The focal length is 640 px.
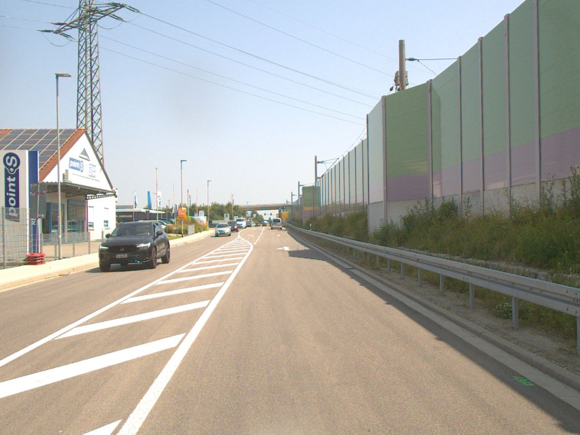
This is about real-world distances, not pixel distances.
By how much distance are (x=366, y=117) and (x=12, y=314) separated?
80.6ft

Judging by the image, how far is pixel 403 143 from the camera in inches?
1090

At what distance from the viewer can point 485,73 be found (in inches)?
776

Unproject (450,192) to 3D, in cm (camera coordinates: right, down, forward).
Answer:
(594, -88, 2355)

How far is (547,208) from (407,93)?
543 inches

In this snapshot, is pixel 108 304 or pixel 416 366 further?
pixel 108 304

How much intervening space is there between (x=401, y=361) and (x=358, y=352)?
2.34 ft

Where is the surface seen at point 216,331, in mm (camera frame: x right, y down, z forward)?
(-1048, 1549, 9152)

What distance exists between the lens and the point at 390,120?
93.5 ft

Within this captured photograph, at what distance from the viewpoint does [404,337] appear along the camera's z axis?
28.3 ft

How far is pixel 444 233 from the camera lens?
20.7 meters

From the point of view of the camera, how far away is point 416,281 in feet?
53.5

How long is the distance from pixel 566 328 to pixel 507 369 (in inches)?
99.4

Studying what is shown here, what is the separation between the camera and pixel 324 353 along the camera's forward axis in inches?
299

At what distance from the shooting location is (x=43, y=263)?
24.6 metres

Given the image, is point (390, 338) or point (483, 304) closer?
point (390, 338)

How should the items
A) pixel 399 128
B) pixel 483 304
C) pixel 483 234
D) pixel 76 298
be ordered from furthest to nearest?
pixel 399 128
pixel 483 234
pixel 76 298
pixel 483 304

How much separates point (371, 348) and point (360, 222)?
2738cm

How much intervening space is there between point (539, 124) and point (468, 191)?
587cm

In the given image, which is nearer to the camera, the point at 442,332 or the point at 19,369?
the point at 19,369

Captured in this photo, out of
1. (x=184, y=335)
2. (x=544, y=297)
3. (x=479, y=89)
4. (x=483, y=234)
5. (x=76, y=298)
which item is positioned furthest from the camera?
(x=479, y=89)

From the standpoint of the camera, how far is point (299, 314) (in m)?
10.7

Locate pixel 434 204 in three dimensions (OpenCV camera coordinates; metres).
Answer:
(5.82, -0.51, 25.61)
